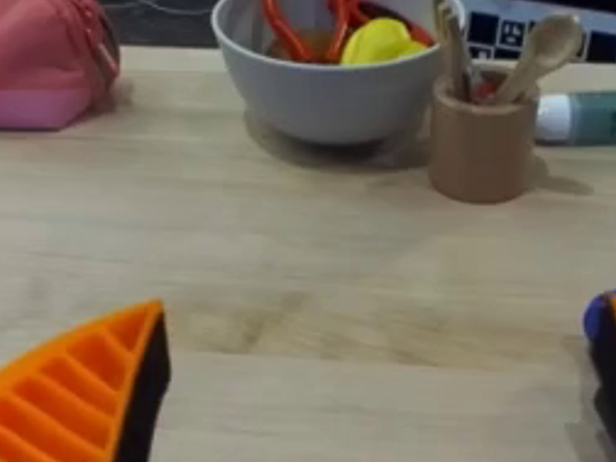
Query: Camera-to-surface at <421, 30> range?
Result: 57.4 cm
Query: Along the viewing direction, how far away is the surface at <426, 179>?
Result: 51.9 cm
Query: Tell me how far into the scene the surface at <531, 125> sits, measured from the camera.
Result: 47.9 cm
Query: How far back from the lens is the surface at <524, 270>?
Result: 44.8 cm
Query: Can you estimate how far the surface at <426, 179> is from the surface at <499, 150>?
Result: 5.5 cm
